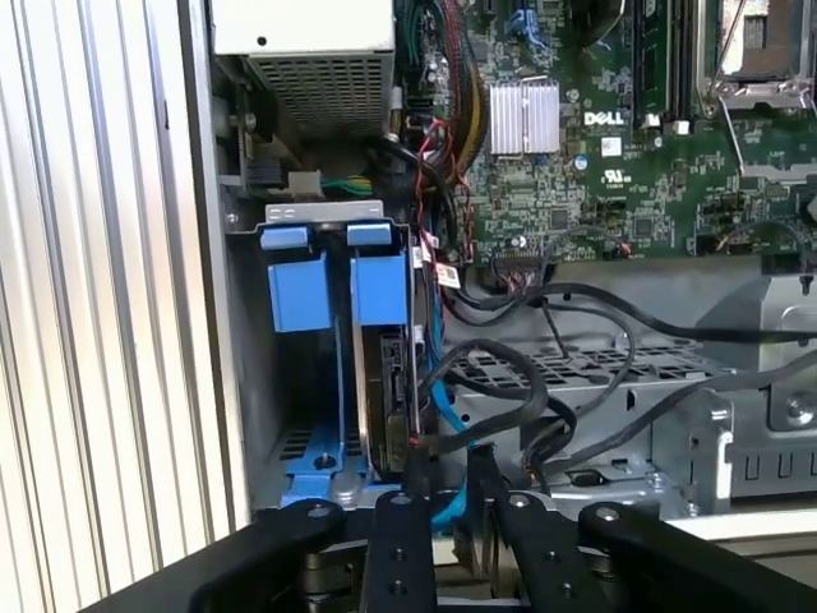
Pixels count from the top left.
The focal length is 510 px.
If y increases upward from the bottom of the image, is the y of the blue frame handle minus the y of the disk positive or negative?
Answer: positive
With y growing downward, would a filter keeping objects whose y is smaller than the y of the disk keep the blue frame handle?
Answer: yes
